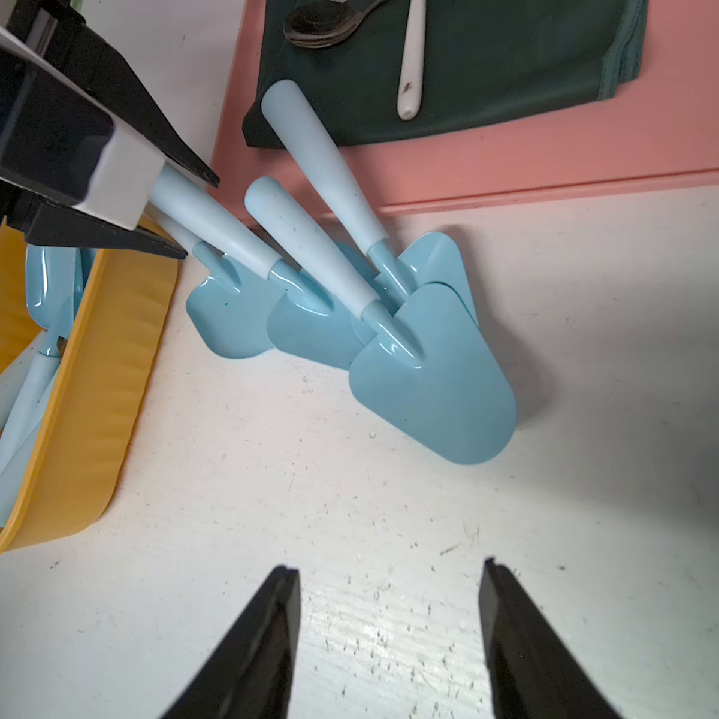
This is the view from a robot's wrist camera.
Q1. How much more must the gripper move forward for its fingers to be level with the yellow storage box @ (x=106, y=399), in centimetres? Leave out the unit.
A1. 16

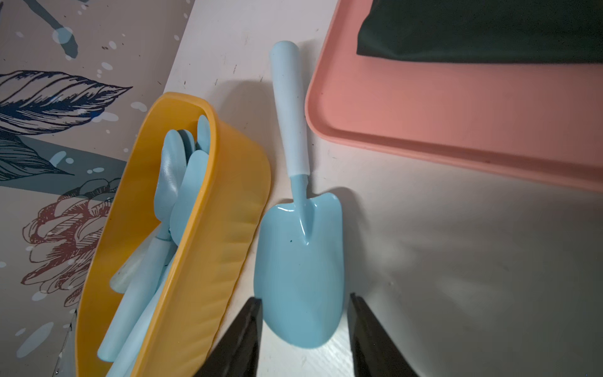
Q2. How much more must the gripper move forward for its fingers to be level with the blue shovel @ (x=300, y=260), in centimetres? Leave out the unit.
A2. 5

